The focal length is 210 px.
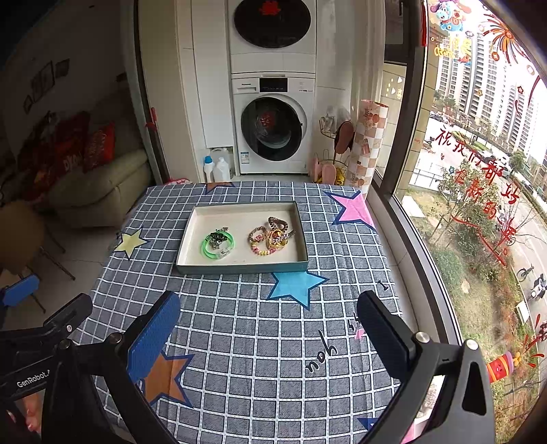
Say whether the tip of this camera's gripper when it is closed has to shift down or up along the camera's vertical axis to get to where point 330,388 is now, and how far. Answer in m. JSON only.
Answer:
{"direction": "down", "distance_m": 0.231}

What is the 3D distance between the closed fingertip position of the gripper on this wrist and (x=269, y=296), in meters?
0.300

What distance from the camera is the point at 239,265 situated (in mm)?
430

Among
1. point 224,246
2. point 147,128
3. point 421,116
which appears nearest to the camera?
point 224,246

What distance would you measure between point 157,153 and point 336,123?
1.277 m

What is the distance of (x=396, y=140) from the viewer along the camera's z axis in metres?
1.040

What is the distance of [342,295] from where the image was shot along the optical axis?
0.407 m

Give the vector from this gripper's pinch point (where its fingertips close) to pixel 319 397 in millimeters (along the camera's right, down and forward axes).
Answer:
(87, 242, 139)

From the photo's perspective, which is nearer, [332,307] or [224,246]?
[332,307]

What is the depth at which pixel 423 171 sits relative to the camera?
0.951 meters

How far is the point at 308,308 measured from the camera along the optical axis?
0.393 meters

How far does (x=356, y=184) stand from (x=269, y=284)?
41.77 inches

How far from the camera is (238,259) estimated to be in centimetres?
47.8

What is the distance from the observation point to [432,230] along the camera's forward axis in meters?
0.937

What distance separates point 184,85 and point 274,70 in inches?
23.93

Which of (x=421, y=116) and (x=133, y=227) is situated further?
(x=421, y=116)

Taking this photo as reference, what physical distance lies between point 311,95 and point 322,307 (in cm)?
142.9

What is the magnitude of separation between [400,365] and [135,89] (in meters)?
1.600

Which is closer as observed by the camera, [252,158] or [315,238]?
[315,238]

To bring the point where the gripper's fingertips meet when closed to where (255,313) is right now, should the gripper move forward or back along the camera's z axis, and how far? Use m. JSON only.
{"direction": "forward", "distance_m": 0.260}

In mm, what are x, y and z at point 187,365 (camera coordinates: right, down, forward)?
(-147, 243, 309)

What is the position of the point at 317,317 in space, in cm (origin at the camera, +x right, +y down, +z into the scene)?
(9.6, 16.3, 37.8)

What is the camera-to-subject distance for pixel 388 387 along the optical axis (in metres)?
0.259

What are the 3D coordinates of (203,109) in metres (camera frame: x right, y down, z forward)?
(-0.490, -0.943, 1.356)

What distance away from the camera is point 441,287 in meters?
0.761

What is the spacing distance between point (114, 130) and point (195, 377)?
1855 mm

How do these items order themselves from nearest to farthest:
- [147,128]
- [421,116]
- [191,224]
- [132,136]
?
[191,224], [421,116], [147,128], [132,136]
